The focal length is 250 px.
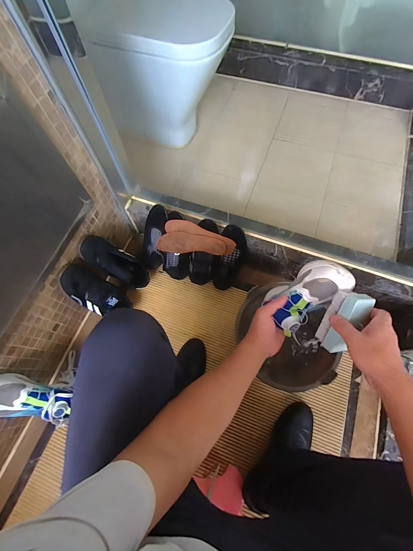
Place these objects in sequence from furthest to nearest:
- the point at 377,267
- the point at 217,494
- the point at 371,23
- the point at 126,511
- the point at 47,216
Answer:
the point at 371,23 → the point at 377,267 → the point at 47,216 → the point at 217,494 → the point at 126,511

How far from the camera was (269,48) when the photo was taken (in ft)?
4.279

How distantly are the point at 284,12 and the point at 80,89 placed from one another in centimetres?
123.9

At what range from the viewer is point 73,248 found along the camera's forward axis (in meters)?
0.751

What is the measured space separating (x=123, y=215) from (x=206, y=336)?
546 mm

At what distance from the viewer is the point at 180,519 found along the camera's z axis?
337mm

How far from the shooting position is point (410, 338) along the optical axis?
0.714 meters

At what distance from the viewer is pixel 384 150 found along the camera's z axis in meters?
1.154

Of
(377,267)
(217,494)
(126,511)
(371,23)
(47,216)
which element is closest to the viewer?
(126,511)

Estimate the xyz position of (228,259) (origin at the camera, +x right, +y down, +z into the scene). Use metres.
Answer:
(0.074, -0.055, 0.841)

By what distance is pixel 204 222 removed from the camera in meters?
0.820

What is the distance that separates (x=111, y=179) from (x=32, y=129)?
0.283 m

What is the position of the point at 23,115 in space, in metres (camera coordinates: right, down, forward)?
(-0.359, -0.314, 0.490)

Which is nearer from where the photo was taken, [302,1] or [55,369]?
[55,369]

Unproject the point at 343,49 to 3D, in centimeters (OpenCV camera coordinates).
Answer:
(67.1, -110.5, 121.8)

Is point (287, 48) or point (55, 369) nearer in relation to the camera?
point (55, 369)

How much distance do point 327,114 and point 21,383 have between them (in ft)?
5.466

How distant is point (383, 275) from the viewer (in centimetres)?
74.7

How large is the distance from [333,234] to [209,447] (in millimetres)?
893

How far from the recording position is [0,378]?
0.634 m

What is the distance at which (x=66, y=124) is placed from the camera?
0.593m

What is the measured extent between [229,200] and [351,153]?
632 mm

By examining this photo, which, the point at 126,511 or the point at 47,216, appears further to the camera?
the point at 47,216
